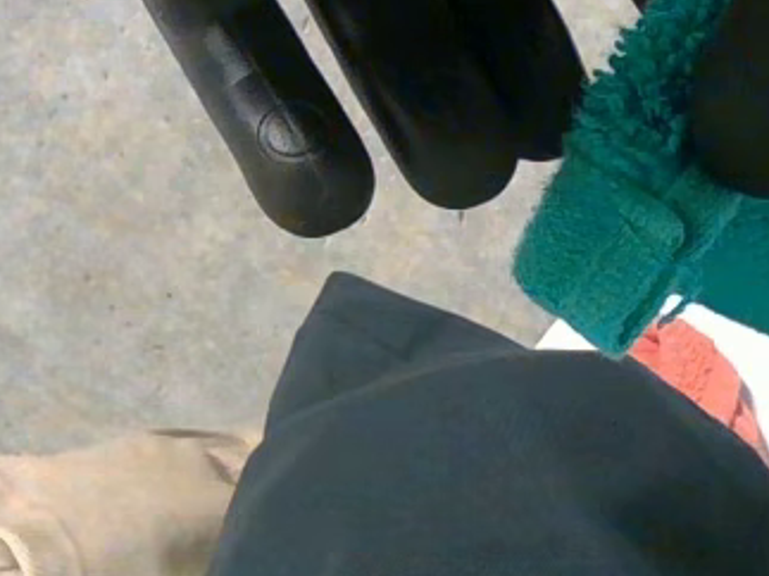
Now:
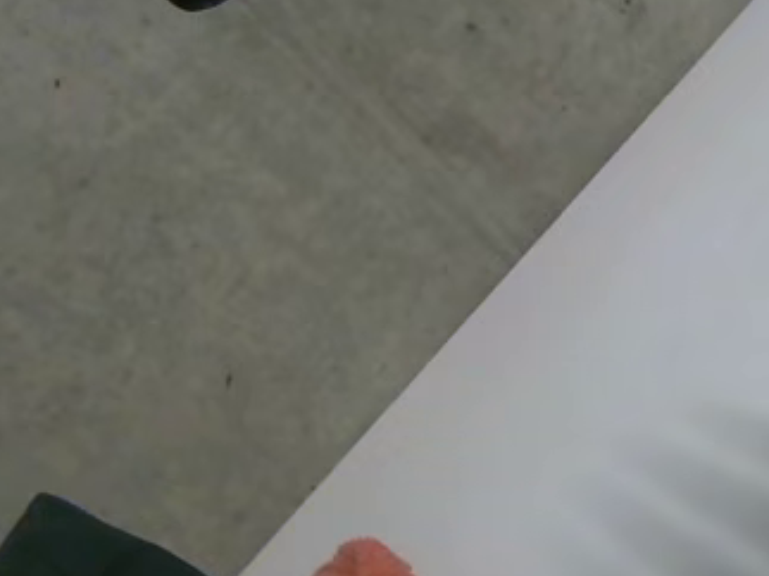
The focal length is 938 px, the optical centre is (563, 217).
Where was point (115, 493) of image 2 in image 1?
hidden
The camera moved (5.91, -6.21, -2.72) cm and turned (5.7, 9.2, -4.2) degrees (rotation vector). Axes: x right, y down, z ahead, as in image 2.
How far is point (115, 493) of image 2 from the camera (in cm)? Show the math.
In image 1: hidden, so can't triangulate
Estimated depth ≈ 62.8 cm
